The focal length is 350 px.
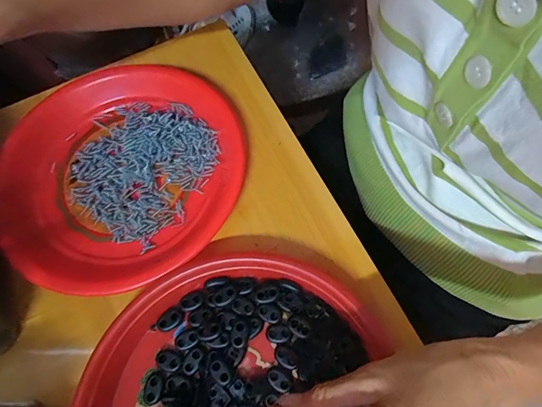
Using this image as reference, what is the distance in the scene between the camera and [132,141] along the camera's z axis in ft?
1.18

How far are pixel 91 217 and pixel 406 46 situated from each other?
1.006 ft

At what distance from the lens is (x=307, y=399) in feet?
0.70

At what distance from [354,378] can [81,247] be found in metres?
0.26

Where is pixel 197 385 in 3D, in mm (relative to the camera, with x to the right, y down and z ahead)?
(-57, 142, 278)

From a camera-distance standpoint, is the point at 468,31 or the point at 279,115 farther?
the point at 279,115

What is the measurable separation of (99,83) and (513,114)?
1.258 ft

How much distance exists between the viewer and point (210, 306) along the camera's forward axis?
0.979ft

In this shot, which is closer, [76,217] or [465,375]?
[465,375]

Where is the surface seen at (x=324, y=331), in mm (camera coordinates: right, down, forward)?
(43, 103, 277)

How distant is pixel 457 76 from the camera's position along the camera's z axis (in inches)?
7.92

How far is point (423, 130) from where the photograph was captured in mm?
261

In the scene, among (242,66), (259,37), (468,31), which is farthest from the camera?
(259,37)

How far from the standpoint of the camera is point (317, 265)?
30.7 centimetres

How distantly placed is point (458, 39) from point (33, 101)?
0.43m

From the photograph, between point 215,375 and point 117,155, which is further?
point 117,155

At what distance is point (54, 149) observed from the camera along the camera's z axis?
0.37m

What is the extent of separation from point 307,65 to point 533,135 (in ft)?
2.62

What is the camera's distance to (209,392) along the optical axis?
0.901 ft

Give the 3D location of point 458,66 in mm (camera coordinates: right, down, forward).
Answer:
(111, -81, 198)

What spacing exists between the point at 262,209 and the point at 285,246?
4.4 centimetres

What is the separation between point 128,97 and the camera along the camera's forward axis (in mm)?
388

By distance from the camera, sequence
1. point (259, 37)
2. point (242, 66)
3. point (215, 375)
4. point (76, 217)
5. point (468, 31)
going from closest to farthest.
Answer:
1. point (468, 31)
2. point (215, 375)
3. point (76, 217)
4. point (242, 66)
5. point (259, 37)
